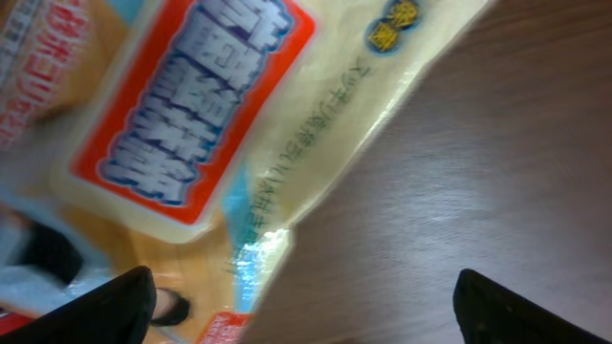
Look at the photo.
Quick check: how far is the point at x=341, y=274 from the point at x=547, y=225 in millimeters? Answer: Around 126 mm.
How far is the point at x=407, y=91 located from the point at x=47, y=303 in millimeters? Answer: Around 191 mm.
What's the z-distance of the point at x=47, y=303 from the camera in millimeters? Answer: Around 140 mm.
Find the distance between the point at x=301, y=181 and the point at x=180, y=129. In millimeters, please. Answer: Around 58 mm.
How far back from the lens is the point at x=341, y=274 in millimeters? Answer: Around 169 mm.
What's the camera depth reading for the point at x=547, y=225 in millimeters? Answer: Around 181 mm.
